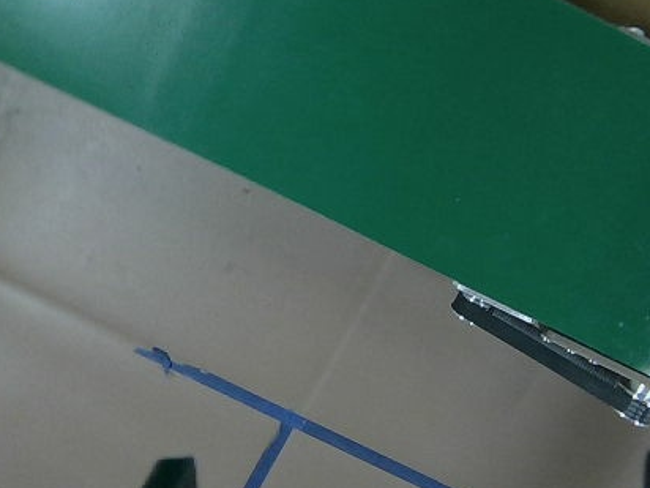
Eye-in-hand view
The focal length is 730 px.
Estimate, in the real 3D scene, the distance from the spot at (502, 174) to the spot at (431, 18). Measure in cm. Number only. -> 8.5
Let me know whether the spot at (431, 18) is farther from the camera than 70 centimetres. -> No.
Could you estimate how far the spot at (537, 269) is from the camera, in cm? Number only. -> 37.3
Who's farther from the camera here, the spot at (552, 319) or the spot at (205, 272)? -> spot at (205, 272)
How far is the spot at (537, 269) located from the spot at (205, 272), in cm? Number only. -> 20.9
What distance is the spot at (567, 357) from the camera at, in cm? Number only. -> 39.4
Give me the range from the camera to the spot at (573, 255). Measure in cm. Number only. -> 36.8
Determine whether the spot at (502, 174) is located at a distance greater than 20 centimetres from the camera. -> Yes.
